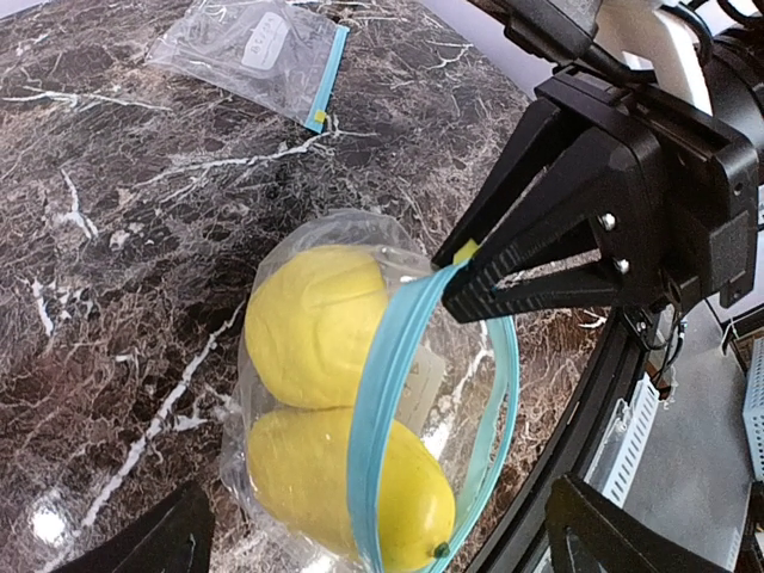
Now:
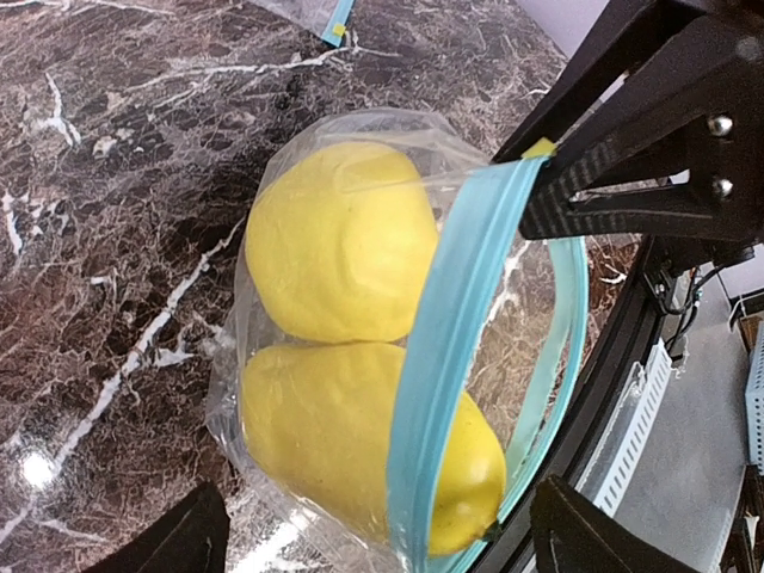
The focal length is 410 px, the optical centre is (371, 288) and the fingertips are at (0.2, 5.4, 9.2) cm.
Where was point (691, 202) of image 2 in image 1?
[601, 278]
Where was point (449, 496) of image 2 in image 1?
[403, 521]
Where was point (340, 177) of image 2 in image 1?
[314, 282]
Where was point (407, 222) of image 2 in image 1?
[367, 315]
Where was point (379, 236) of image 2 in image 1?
[345, 329]
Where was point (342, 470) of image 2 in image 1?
[325, 507]
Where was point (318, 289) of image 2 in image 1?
[302, 369]
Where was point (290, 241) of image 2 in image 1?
[278, 334]
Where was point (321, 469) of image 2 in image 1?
[310, 507]
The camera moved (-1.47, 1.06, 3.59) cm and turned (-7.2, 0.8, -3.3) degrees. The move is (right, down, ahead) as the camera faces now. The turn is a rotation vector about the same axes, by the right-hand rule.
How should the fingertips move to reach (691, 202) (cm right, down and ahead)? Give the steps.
In image 1: (601, 278)
Lens distortion: too large to triangulate
Estimated depth: about 9.3 cm
Right of the camera: about 9.4 cm
Down from the camera: about -2.5 cm
From the fingertips = (right, down, depth) - fingertips = (9.4, -2.5, 9.3) - (0.2, 5.4, 9.2) = (9.2, -7.9, 0.1) cm
Between the fingers? no
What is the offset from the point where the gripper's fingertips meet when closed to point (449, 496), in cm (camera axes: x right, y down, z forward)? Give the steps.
In image 1: (403, 521)
Lens distortion: too large to triangulate
Estimated depth: about 9.7 cm
Right of the camera: about 2.0 cm
Down from the camera: about 5.4 cm
From the fingertips = (right, down, depth) - fingertips = (2.0, 5.4, 9.7) - (0.2, 5.4, 9.2) = (1.8, 0.0, 0.5) cm
Between the fingers? yes
